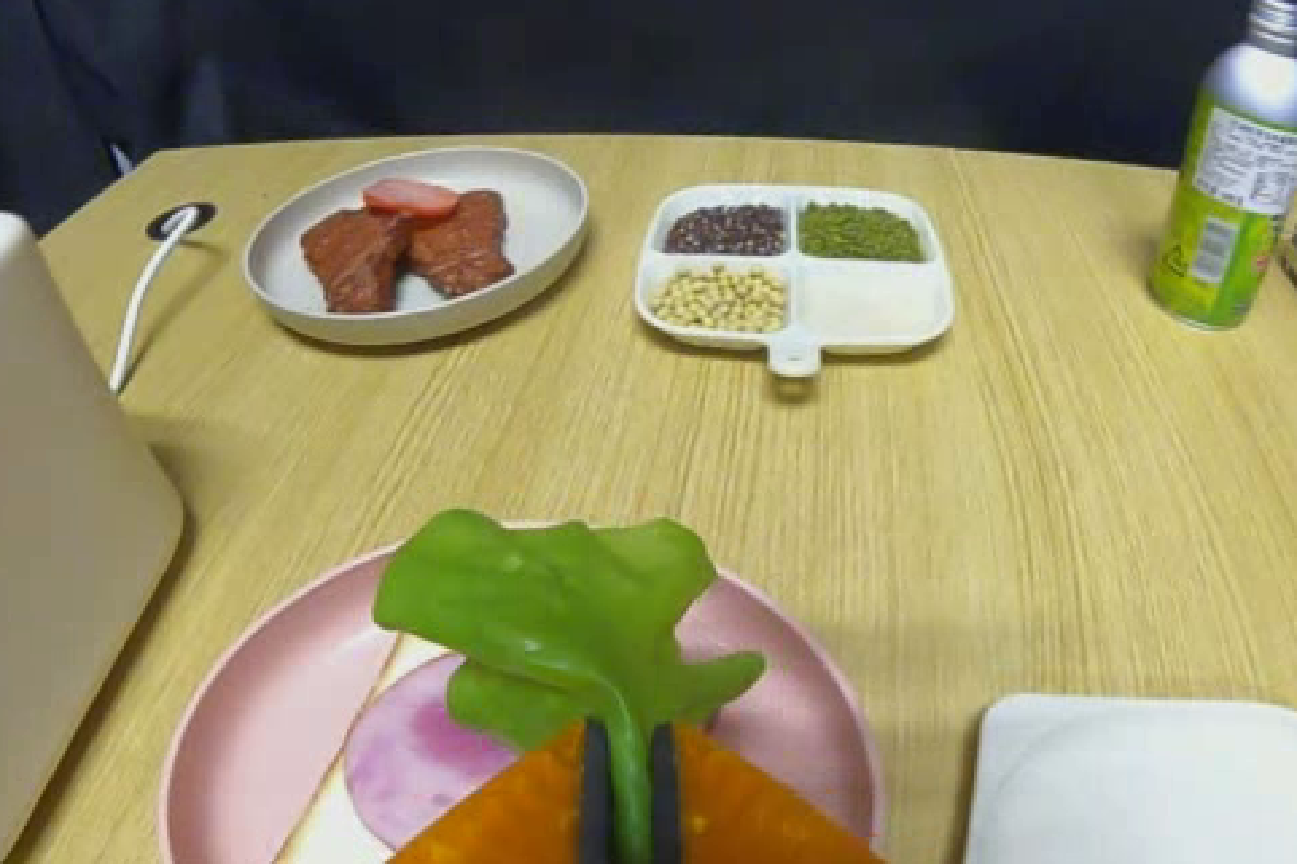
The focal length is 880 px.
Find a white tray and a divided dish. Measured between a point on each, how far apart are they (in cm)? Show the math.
White tray: at (1179, 838), depth ≈ 18.3 cm
Divided dish: at (795, 267), depth ≈ 43.1 cm
Difference across the image ≈ 22.8 cm
Depth difference = 43.1 - 18.3 = 24.8 cm
Straight-line distance = sqrt(difference across the image^2 + depth difference^2) = sqrt(22.8^2 + 24.8^2) = 33.7 cm
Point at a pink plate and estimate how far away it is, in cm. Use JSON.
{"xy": [227, 760], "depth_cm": 21.1}
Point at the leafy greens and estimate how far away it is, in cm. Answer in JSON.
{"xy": [563, 615], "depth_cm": 15.9}
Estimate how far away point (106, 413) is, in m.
0.268
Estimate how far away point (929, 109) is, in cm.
65.3
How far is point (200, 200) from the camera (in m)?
0.590
